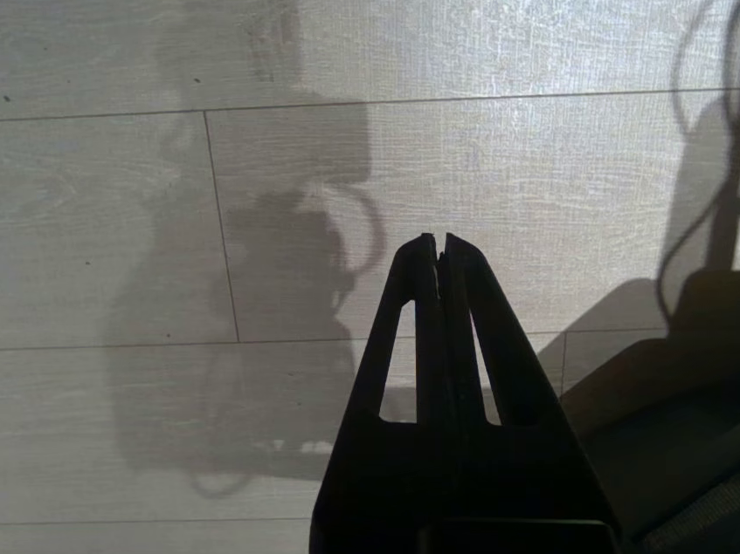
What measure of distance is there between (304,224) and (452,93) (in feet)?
0.503

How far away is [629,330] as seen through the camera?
48.0cm

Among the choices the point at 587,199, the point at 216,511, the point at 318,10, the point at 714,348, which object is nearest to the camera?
the point at 318,10

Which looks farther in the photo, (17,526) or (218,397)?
(17,526)

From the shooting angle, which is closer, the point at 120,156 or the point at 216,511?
the point at 120,156

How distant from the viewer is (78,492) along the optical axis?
568mm

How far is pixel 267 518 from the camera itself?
0.568 metres

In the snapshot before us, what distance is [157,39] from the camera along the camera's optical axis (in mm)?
417

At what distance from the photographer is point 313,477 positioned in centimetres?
54.7

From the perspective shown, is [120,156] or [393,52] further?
[120,156]

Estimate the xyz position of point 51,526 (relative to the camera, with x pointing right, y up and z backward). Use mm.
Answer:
(-323, -255, -585)

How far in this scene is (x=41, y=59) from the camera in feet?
1.398

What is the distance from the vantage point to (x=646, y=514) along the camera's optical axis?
325 millimetres

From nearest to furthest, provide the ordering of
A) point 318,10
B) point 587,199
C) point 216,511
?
1. point 318,10
2. point 587,199
3. point 216,511

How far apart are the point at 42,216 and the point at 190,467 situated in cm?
26.3

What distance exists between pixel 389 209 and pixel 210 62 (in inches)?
6.78

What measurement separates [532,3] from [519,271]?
202mm

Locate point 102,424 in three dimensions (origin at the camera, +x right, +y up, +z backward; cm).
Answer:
(-24.9, -13.8, -53.8)

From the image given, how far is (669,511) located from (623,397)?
199mm

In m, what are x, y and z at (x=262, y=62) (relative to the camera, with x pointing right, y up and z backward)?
(-0.078, 0.158, -0.418)

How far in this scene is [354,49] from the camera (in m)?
0.412

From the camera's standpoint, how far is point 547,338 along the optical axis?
0.486 metres

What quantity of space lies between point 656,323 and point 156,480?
0.487m
